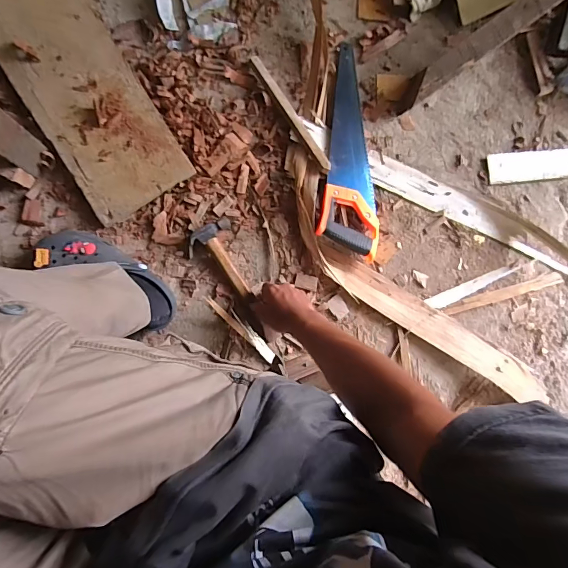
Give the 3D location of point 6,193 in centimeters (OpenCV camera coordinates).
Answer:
(-49.0, -16.0, 68.9)

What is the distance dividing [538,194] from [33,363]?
3.040 feet

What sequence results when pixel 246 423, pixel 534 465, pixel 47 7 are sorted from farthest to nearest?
pixel 47 7 > pixel 246 423 > pixel 534 465

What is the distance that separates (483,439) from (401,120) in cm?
69.8

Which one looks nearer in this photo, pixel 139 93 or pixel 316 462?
pixel 316 462

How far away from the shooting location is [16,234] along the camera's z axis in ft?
2.247

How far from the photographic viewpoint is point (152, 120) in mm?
692

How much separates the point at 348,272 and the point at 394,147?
27.7 cm

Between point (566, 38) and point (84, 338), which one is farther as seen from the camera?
point (566, 38)

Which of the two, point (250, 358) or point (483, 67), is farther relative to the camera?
point (483, 67)

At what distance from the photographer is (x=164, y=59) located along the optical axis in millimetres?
733

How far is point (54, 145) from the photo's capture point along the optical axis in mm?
675

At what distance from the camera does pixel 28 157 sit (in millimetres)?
646

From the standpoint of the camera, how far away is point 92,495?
0.290 m

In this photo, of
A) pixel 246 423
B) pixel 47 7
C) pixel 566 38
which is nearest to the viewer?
pixel 246 423

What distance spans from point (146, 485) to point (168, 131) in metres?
0.595

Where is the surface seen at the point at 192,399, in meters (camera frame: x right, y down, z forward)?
(-0.079, 0.099, 0.336)

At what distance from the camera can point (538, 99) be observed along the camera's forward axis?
82.7 cm

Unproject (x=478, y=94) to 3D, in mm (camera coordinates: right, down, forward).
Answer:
(408, -397, 819)

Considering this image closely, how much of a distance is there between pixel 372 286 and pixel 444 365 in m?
0.214

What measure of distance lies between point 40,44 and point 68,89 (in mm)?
89

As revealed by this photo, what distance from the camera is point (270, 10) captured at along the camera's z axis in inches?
30.32

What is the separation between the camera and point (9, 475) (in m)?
0.266
